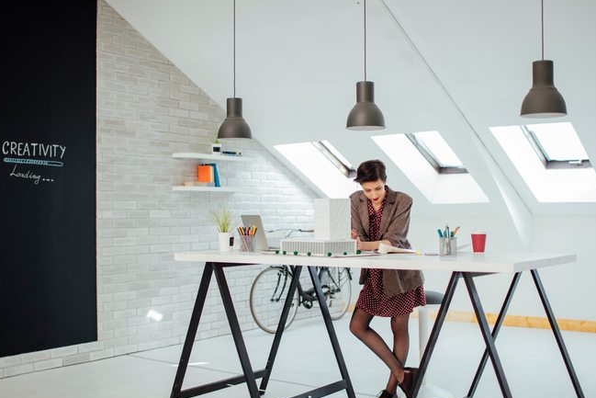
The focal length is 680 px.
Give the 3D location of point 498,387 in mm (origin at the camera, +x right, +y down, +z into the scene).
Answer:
(1271, 1195, 4262)

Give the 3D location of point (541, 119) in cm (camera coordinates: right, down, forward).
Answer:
(188, -61, 523)

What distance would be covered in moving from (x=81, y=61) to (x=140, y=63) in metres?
0.54

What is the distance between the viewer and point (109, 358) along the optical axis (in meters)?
5.46

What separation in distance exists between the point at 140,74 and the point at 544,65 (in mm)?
3560

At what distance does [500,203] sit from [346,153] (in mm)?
1568

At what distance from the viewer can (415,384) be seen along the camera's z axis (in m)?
2.89

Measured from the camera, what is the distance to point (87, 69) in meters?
5.50

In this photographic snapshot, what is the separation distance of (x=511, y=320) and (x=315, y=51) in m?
3.28

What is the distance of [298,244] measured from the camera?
347 centimetres

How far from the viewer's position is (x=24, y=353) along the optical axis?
196 inches

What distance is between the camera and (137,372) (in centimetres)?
494

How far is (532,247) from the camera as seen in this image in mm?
6533

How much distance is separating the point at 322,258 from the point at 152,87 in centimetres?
328

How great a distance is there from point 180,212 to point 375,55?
2219 millimetres

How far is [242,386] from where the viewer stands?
14.8ft

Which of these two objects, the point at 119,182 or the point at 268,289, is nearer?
the point at 119,182

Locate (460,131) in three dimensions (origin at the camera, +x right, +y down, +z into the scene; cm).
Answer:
(135, -55, 563)

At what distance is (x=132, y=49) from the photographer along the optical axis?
5.81m

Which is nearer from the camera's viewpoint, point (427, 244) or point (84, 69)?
point (84, 69)

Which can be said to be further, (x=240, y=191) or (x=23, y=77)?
(x=240, y=191)
